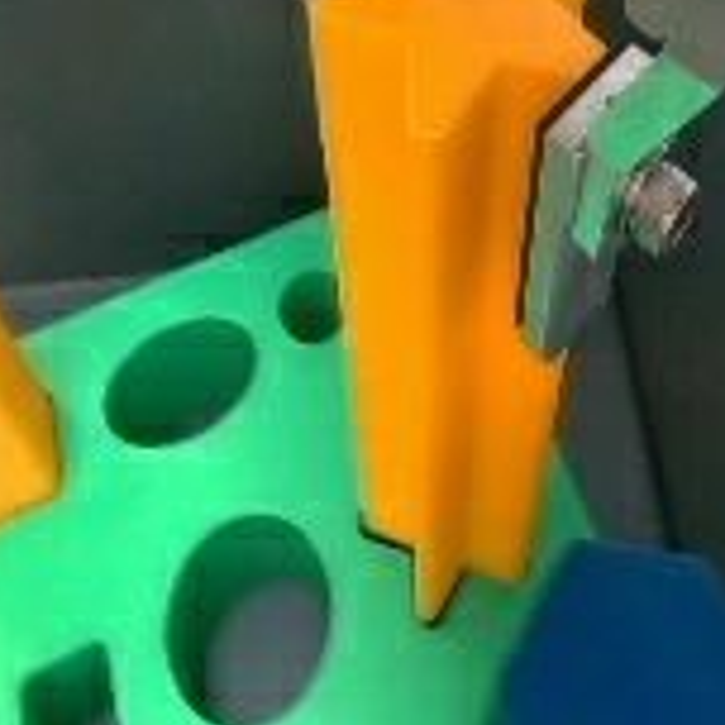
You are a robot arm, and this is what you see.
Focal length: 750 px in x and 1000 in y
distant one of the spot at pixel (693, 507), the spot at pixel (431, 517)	The spot at pixel (693, 507).
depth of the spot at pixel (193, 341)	11.6 inches.
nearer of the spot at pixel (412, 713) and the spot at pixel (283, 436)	The spot at pixel (412, 713).
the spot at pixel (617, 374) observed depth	12.7 inches.
